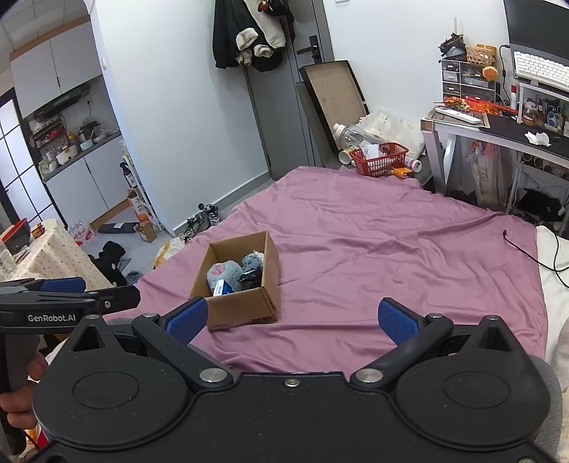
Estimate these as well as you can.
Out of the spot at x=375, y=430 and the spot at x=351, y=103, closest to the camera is the spot at x=375, y=430.
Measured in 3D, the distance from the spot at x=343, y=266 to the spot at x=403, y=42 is 1030 mm.
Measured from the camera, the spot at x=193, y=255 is 743 mm away.
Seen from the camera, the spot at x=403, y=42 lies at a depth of 862 mm.
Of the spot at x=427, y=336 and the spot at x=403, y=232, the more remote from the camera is the spot at x=403, y=232.
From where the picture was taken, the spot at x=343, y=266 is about 576 mm away.
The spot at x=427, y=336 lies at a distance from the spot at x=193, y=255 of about 752 mm.
